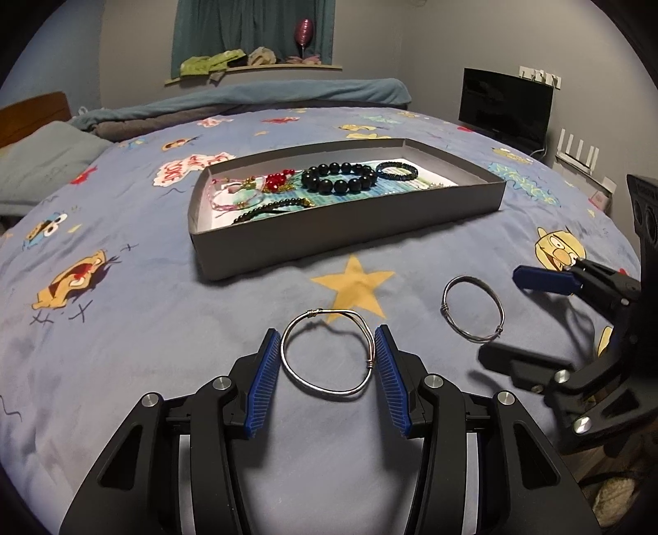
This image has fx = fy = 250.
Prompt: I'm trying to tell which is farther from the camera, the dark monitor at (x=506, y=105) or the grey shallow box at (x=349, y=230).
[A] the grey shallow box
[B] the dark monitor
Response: B

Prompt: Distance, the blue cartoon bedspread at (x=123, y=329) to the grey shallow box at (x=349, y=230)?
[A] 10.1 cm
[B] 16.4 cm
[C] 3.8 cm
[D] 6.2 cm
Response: B

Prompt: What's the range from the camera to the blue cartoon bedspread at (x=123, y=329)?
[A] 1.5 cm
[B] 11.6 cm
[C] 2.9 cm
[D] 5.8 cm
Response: B

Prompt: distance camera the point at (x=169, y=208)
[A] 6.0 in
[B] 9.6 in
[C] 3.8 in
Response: B

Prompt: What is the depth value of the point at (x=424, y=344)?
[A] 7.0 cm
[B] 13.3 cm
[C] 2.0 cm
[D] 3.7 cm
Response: B

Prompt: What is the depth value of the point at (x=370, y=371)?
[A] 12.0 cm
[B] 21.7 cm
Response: A

